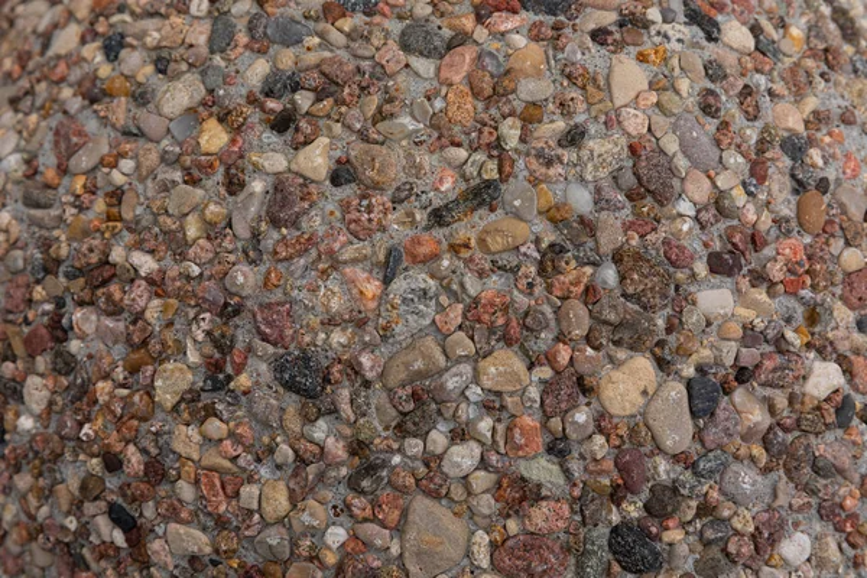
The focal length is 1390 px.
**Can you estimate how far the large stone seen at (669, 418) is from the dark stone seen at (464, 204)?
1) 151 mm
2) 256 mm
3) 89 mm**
3

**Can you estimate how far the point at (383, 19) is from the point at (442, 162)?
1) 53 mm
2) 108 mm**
1

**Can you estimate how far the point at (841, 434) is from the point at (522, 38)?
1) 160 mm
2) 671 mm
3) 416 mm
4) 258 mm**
1

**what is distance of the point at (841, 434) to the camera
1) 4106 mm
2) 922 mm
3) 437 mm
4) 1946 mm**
3

